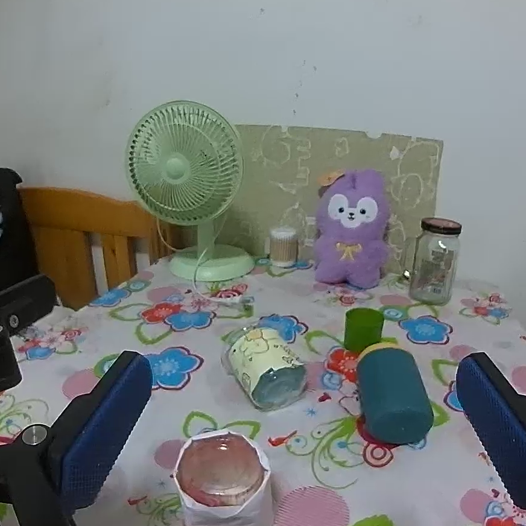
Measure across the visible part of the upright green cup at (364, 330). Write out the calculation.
True size ≈ 4.9 cm
Edges: (344, 329), (382, 332)
Size in pixels = sqrt((382 - 344)^2 + (332 - 329)^2) = 38 px
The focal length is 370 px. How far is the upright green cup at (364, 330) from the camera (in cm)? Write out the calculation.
Distance = focal length * true size / size in pixels = 370 * 4.9 / 38 = 47.7 cm
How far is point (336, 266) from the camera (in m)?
0.673
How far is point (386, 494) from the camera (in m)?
0.256
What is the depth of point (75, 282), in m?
0.941
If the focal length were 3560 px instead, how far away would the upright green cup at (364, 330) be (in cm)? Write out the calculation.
Distance = focal length * true size / size in pixels = 3560 * 4.9 / 38 = 459.1 cm
